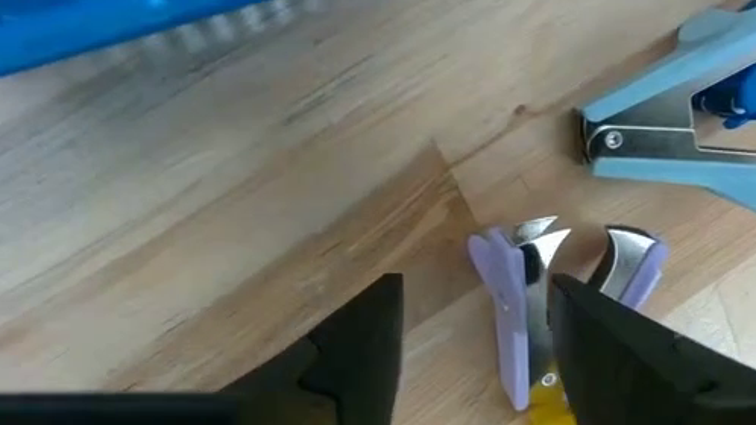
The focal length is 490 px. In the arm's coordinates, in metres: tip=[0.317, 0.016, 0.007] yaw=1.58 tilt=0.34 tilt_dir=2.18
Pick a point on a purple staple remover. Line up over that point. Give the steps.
Purple staple remover: pixel (510, 363)
Going straight down, the gripper lands at: (452, 270)
Error right in the picture: about 0.012 m
Error up in the picture: about -0.022 m
Picture right, in the arm's axes = (cos(yaw), sin(yaw)) = (cos(1.58), sin(1.58)) = (-0.009, 1.000)
Picture up, in the arm's axes = (-sin(yaw), cos(yaw)) = (-1.000, -0.009)
Move = error right * picture right + error up * picture up = 0.012 * (-0.009, 1.000) + (-0.022) * (-1.000, -0.009) = (0.022, 0.012) m
New position = tip + move = (0.317, 0.016) + (0.022, 0.012) = (0.339, 0.028) m
Length of the move = sqrt(0.022^2 + 0.012^2) = 0.025 m
Lined up before the move (within 0.02 m)? 0.025 >= 0.02, so no
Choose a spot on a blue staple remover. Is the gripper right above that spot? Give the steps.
Blue staple remover: pixel (720, 158)
Going straight down, the gripper lands at: (452, 270)
Error right in the picture: about 0.061 m
Error up in the picture: about 0.029 m
Picture right, in the arm's axes = (cos(yaw), sin(yaw)) = (cos(1.58), sin(1.58)) = (-0.009, 1.000)
Picture up, in the arm's axes = (-sin(yaw), cos(yaw)) = (-1.000, -0.009)
Move = error right * picture right + error up * picture up = 0.061 * (-0.009, 1.000) + 0.029 * (-1.000, -0.009) = (-0.030, 0.061) m
New position = tip + move = (0.317, 0.016) + (-0.030, 0.061) = (0.287, 0.077) m
Length of the move = sqrt((-0.030)^2 + 0.061^2) = 0.068 m
Lined up (within 0.02 m)? 0.068 >= 0.02, so no
